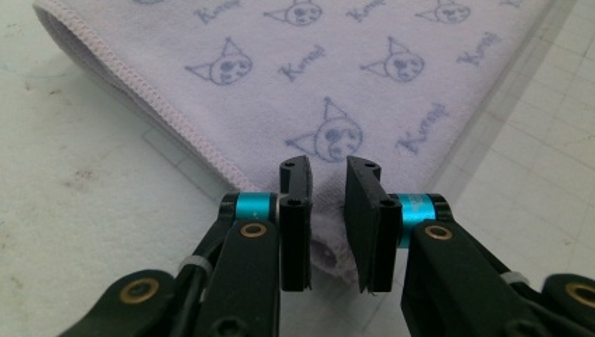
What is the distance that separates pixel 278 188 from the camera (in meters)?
0.105

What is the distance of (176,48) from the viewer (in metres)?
0.146

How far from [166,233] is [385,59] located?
131mm

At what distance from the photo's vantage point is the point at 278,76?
14.2 cm

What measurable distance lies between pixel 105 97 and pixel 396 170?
138mm

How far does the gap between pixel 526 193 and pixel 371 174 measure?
3.40 inches

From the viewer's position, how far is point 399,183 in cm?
11.0

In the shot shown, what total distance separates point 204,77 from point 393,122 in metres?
0.086

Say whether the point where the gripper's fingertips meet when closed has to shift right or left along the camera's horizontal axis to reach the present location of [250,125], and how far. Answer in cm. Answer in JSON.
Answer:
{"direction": "left", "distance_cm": 2.9}

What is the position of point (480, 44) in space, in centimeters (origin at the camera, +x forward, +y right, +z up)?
(16.7, 10.1, 6.9)

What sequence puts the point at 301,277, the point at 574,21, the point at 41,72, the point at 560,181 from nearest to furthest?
the point at 301,277 < the point at 560,181 < the point at 41,72 < the point at 574,21

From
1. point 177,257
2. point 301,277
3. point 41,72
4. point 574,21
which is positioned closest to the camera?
point 301,277

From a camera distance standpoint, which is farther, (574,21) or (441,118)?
(574,21)

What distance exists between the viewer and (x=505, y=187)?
129mm

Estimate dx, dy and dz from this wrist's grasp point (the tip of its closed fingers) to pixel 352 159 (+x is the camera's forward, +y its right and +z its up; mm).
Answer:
(-16, 8, 10)

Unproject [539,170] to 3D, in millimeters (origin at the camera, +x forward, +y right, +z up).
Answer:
(134, 107, -1)

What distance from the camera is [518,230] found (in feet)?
0.391

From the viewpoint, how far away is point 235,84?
136 millimetres

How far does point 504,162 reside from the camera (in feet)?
0.445

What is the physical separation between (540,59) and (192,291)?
21.3cm

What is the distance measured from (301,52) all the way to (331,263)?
10.6 cm

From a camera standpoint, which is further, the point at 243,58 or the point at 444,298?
the point at 243,58

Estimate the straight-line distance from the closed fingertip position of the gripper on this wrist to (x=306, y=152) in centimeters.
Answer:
1.5

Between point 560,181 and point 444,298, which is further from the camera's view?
point 560,181

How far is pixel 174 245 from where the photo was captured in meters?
0.111

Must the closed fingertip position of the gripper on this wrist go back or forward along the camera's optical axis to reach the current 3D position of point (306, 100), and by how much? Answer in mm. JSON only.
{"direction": "forward", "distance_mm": 20}

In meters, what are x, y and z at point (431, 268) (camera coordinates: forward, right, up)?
(0.061, 0.027, -0.020)
